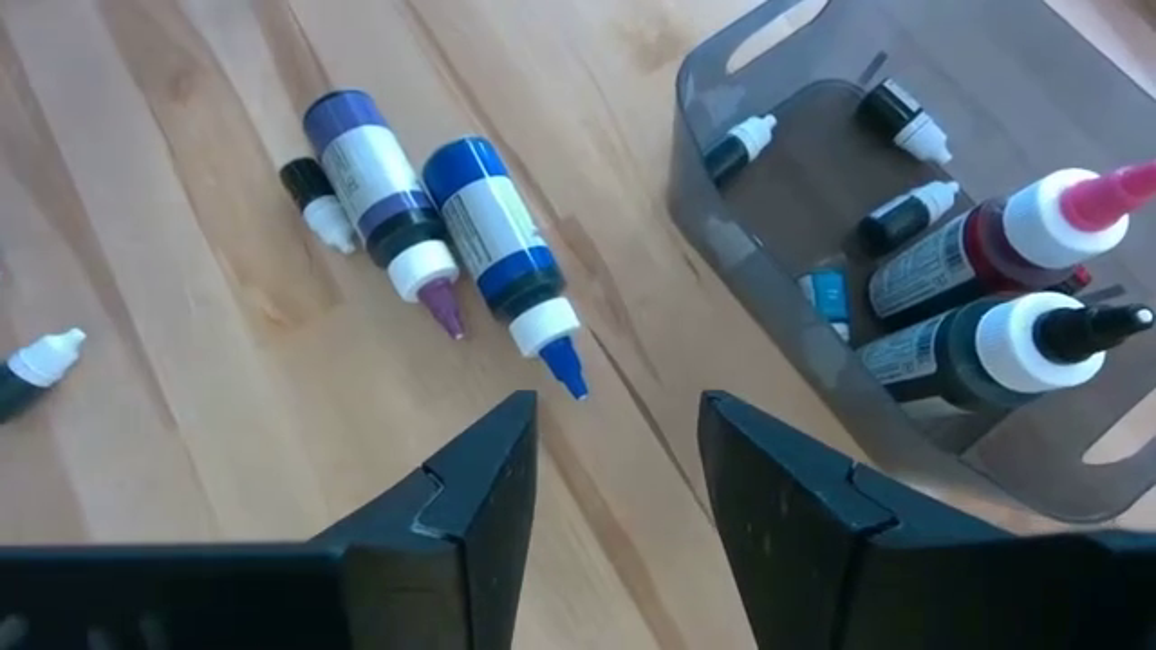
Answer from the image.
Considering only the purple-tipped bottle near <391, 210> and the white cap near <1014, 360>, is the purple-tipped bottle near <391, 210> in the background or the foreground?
the background

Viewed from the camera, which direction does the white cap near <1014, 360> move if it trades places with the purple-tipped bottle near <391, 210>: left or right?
left

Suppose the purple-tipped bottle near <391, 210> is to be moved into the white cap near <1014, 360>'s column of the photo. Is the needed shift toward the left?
no

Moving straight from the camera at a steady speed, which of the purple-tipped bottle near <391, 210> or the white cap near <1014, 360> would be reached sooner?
the white cap

